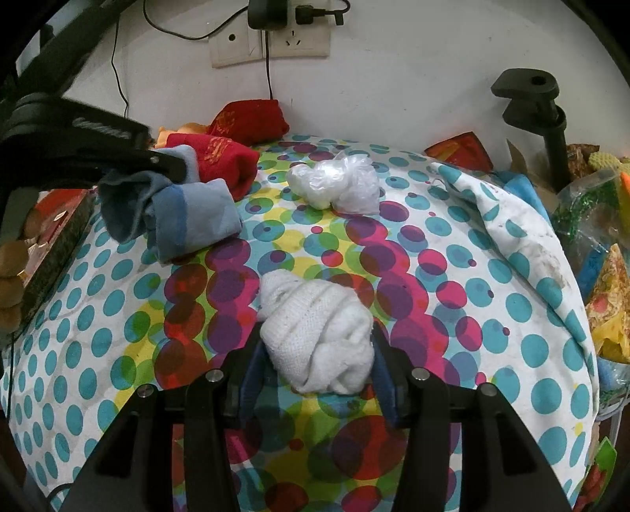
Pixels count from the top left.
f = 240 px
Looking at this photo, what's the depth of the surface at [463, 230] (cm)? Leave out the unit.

18

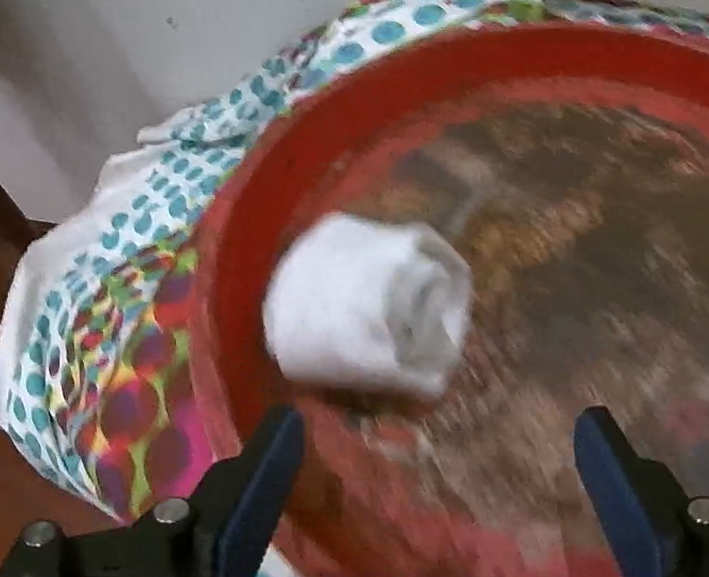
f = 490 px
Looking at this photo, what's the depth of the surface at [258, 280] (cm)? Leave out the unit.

22

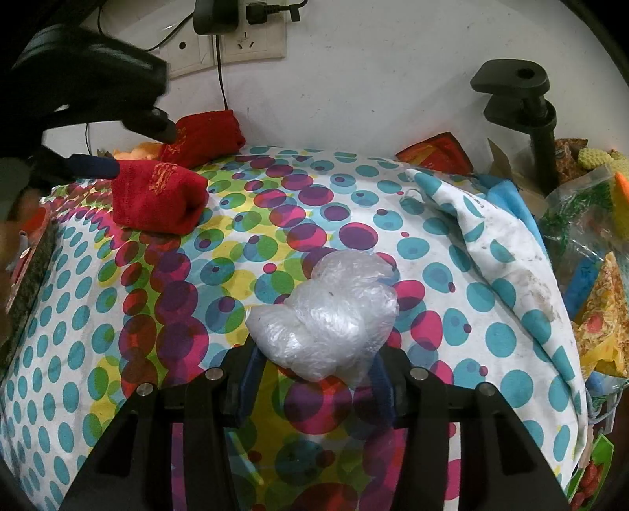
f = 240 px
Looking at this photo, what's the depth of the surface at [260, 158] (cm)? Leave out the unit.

26

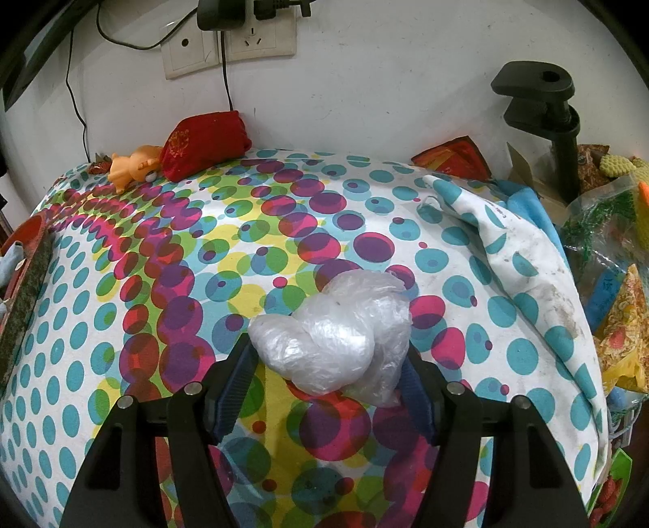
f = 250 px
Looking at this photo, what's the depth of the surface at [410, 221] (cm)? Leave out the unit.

19

